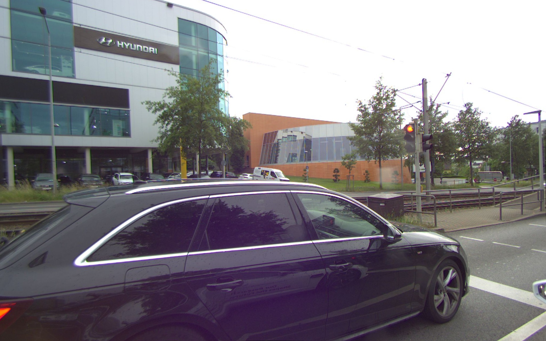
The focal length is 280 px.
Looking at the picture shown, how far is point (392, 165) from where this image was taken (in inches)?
2155

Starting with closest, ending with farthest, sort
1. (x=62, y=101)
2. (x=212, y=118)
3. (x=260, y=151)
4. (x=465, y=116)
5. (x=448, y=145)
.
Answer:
(x=212, y=118) → (x=62, y=101) → (x=448, y=145) → (x=465, y=116) → (x=260, y=151)

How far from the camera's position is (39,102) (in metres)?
27.1

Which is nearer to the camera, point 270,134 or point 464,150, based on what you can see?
point 464,150

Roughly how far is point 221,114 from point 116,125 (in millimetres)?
13682

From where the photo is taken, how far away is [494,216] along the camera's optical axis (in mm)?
9944

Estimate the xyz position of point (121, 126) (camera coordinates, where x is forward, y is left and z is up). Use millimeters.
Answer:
(30701, 16894, 4885)

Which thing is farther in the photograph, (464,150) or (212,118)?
(464,150)

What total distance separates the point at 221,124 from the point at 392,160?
41326 mm

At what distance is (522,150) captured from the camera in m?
59.5

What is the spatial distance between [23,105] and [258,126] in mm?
43326

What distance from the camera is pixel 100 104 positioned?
97.0 feet

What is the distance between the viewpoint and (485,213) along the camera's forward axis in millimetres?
10590

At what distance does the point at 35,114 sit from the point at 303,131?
41.3 metres

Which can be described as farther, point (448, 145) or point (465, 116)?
point (465, 116)

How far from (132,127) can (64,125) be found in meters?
6.04

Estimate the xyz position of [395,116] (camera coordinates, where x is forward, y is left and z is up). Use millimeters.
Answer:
(36364, -15643, 6982)

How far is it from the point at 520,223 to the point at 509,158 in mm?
66609

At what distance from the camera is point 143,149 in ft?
132

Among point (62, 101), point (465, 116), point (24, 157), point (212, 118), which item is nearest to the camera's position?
point (212, 118)

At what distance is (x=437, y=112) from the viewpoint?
4384cm

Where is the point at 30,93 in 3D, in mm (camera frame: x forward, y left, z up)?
(26411, 23068, 7138)

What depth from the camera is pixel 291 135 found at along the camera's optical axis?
5780 centimetres
